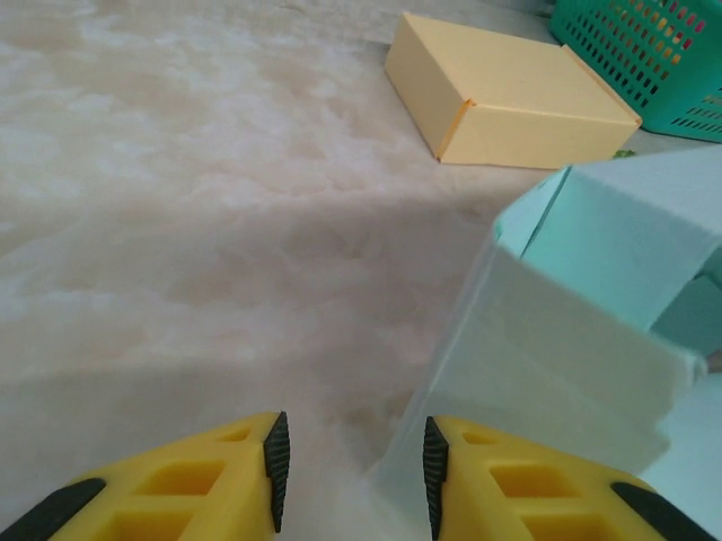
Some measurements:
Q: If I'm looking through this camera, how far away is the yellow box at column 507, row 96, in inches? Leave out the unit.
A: 10.4
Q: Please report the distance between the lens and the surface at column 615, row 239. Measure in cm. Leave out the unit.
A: 10.4
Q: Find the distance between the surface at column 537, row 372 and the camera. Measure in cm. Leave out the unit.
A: 8.4
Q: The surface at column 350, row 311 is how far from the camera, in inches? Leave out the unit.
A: 7.3
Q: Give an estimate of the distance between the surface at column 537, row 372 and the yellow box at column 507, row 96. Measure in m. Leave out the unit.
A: 0.226
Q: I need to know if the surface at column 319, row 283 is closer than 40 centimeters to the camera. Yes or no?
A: Yes.
